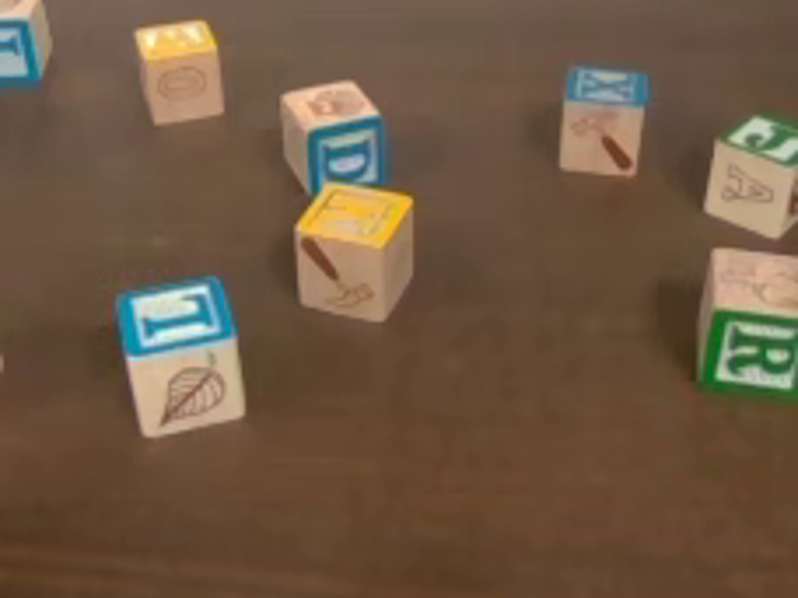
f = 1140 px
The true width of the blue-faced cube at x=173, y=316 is three centimetres.
